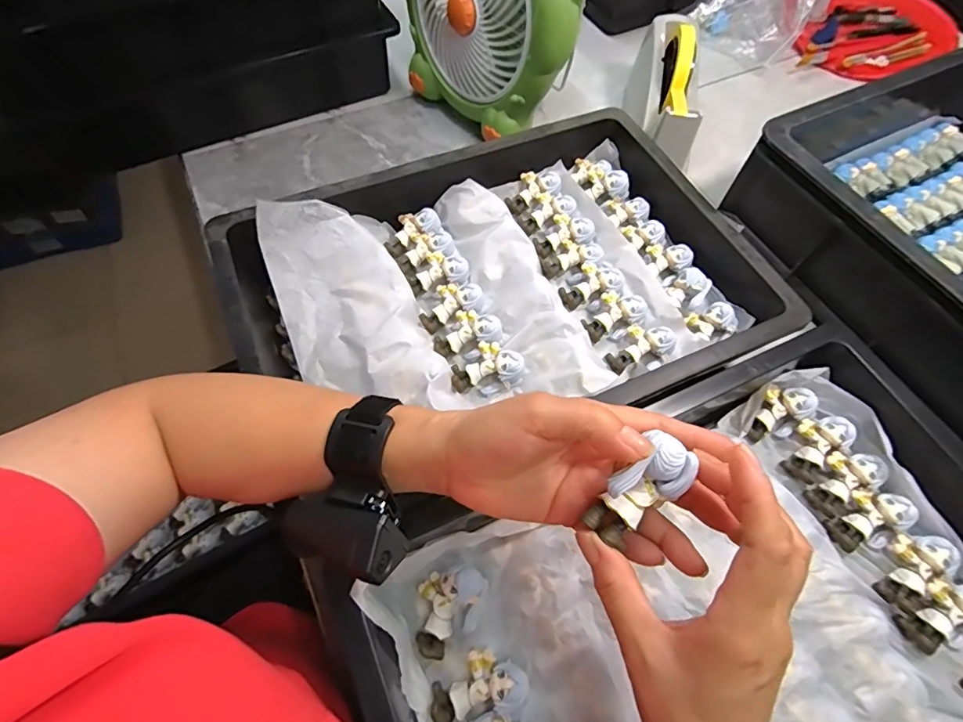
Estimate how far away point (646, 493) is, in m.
0.222
